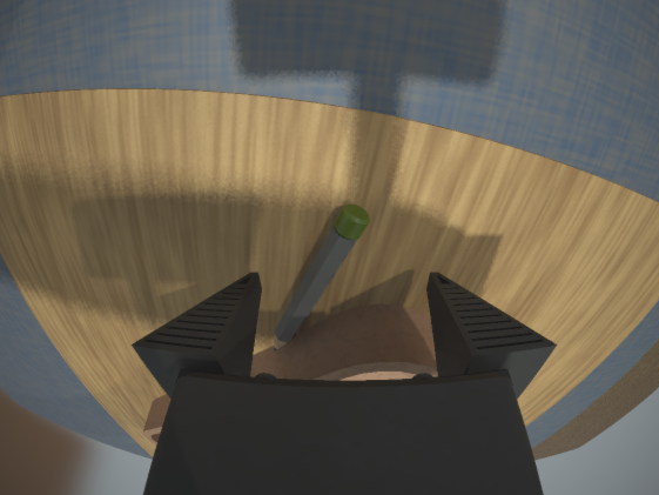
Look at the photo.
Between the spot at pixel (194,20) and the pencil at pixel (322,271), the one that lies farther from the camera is the pencil at pixel (322,271).
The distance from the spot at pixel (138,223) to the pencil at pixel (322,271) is 2.9 inches.
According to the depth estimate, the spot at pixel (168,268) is 5.1 inches from the camera.
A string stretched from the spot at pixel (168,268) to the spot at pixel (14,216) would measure 3.7 inches.
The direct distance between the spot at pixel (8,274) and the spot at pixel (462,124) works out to 10.2 inches.
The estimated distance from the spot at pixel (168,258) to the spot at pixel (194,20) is 3.5 inches.
